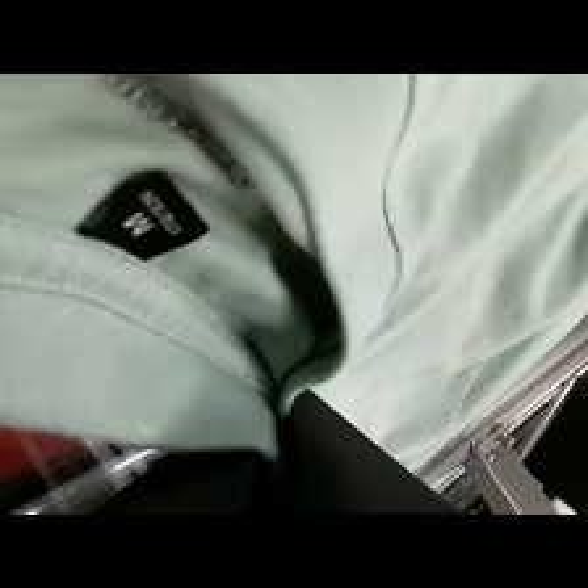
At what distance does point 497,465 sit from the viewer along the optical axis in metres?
0.354

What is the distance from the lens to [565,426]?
1.610 ft

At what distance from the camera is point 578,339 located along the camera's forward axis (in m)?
0.416

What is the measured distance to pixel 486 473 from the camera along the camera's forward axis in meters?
0.354

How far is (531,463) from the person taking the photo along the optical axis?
515mm

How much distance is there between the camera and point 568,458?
49.5 centimetres

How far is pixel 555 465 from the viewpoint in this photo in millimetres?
504
